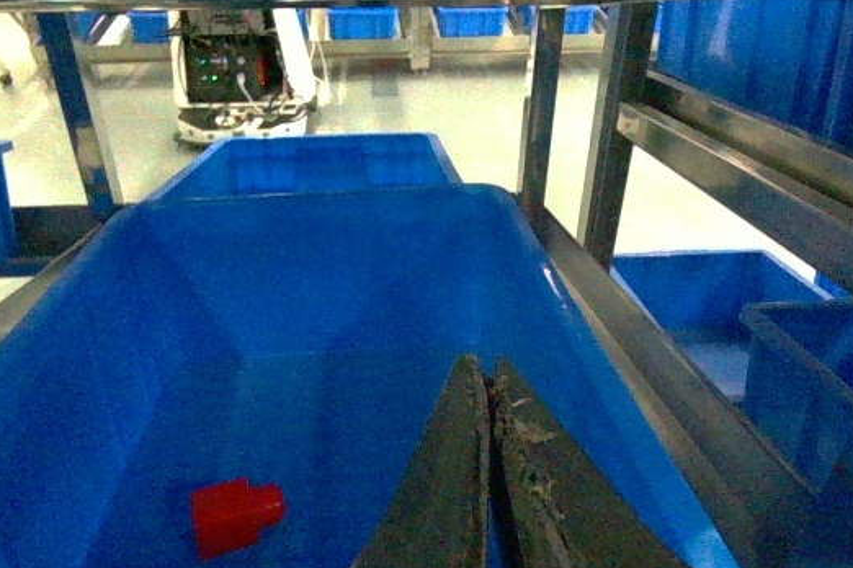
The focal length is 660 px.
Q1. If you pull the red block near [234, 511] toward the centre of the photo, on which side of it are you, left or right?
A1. right

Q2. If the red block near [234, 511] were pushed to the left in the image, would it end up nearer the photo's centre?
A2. no

